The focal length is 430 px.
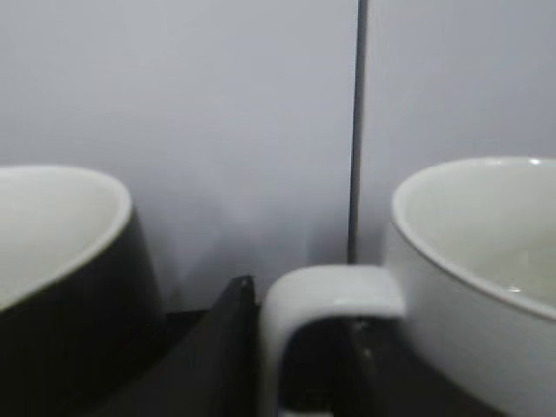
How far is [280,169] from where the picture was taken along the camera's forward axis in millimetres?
182

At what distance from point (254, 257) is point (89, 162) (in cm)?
8.2

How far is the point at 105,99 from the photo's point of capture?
0.546ft

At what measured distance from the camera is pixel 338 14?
0.156 meters

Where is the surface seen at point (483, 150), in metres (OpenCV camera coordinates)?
(0.085, -0.018, 0.179)

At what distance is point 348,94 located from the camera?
16.8cm

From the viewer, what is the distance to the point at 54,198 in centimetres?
13.4

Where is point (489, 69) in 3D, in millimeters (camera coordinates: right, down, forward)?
(81, -48, 166)

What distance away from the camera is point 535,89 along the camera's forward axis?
17.0cm

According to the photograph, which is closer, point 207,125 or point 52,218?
point 52,218

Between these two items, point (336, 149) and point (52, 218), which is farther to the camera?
point (336, 149)

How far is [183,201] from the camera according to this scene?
18.6cm

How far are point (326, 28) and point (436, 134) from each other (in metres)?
0.062

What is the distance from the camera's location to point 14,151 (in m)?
0.174

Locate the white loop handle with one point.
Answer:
[330,291]

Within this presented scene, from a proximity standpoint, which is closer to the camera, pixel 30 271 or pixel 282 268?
pixel 30 271

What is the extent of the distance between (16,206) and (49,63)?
58 millimetres

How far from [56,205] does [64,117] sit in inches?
1.98
